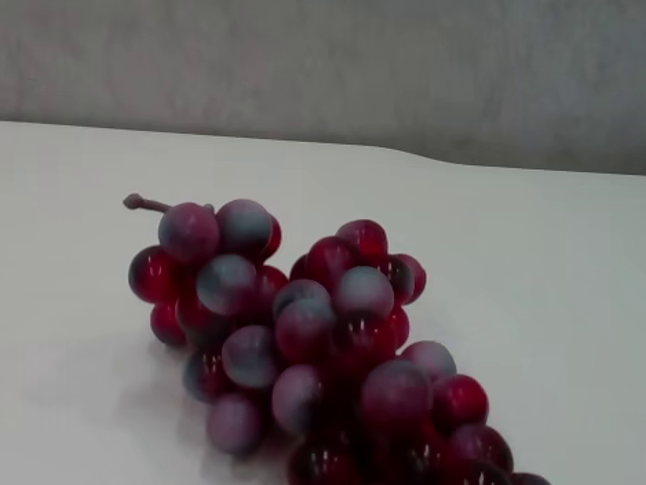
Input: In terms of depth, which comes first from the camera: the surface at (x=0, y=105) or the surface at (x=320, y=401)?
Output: surface at (x=320, y=401)
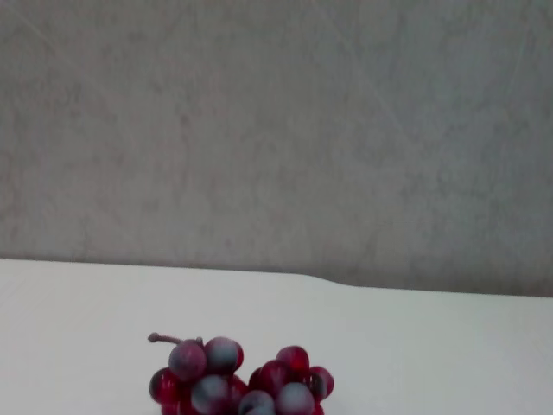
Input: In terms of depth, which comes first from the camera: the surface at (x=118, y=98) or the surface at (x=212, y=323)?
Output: surface at (x=212, y=323)
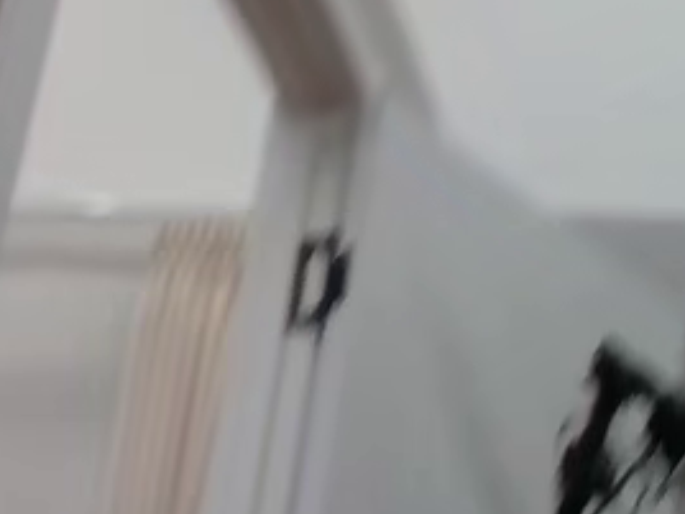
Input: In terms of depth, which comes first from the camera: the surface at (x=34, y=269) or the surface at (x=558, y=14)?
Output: surface at (x=34, y=269)
